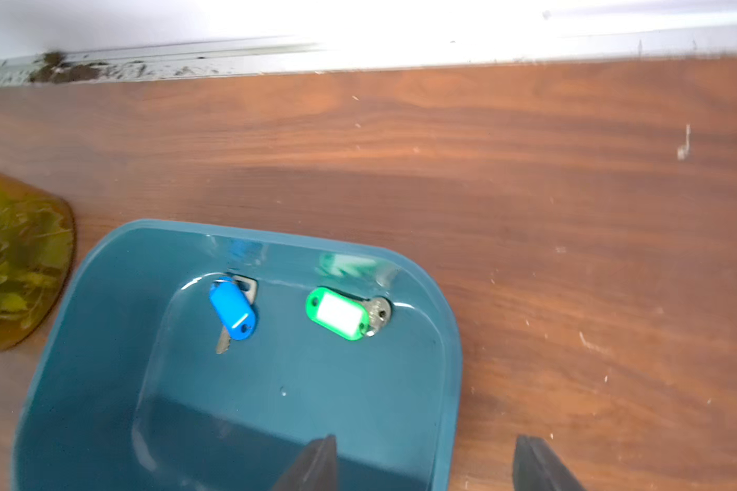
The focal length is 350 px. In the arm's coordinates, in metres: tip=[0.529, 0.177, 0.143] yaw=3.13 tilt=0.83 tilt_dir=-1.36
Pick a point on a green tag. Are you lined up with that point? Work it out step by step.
Green tag: at (336, 311)
Where the gripper would land if lowered straight down: (442, 435)
Gap right in the image ≈ -0.074 m
Gap up in the image ≈ 0.062 m
Image right, in the arm's axes = (cos(yaw), sin(yaw)) = (cos(3.13), sin(3.13)) = (-1.000, 0.012)
Image up, in the arm's axes = (-sin(yaw), cos(yaw)) = (-0.012, -1.000)
Move = gap right · image right + gap up · image up = -0.074 · (-1.000, 0.012) + 0.062 · (-0.012, -1.000) = (0.073, -0.063) m
Goal = tip + move = (0.529, 0.177) + (0.073, -0.063) = (0.602, 0.114) m
Distance to move = √(0.073² + (-0.063)²) = 0.096 m
Lined up (within 0.02 m)? 0.096 ≥ 0.02, so no
